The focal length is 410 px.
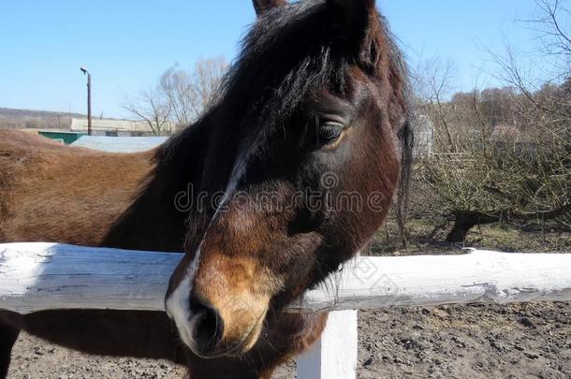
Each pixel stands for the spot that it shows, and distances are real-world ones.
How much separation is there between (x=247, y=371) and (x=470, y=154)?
8.46 metres

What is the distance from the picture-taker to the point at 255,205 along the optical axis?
4.67 feet

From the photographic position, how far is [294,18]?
1.64 m

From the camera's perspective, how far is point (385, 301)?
1811mm

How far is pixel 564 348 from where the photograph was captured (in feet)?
14.7

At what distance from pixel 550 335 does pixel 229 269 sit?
195 inches

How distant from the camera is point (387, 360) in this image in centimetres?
423

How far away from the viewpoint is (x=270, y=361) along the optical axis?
7.14 feet

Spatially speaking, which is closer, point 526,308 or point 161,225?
point 161,225

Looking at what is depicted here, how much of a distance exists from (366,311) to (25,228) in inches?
166

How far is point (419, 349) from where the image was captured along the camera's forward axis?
4.45 meters

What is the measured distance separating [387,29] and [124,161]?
1882 millimetres

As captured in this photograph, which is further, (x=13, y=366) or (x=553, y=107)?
(x=553, y=107)

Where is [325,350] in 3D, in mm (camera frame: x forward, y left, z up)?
(2324, -223, -902)

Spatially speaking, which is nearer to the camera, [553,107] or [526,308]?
[526,308]

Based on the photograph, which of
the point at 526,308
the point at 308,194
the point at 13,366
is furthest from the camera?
the point at 526,308

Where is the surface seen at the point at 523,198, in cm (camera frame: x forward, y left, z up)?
(867, -498, -20)

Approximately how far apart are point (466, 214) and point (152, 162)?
28.1 ft

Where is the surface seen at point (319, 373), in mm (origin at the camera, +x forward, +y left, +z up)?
(2314, -191, -1029)

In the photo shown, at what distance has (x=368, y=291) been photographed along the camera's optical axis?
178 centimetres

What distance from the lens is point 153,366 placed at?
405cm

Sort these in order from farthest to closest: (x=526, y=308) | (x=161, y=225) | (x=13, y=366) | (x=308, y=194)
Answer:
(x=526, y=308)
(x=13, y=366)
(x=161, y=225)
(x=308, y=194)

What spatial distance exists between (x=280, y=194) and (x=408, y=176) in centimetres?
90
